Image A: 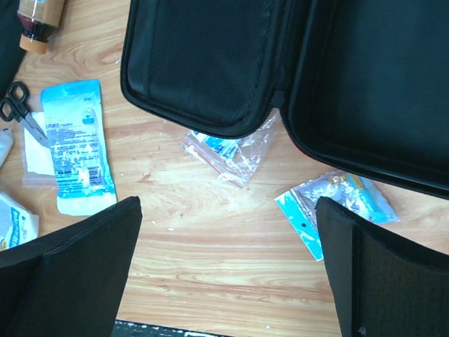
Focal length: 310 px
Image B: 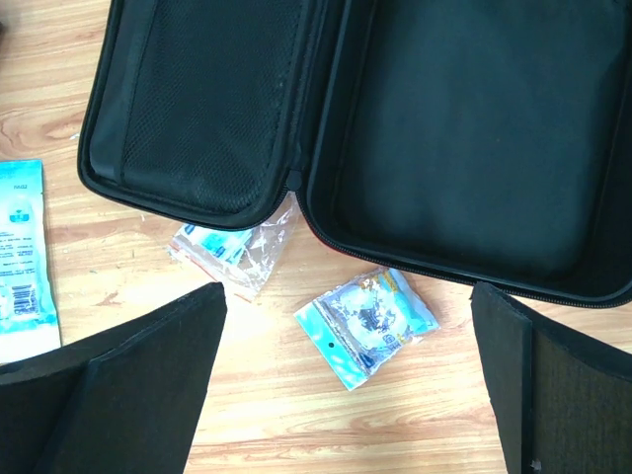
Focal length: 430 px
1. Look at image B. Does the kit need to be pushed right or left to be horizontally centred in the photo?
left
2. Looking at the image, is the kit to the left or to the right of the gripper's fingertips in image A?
right
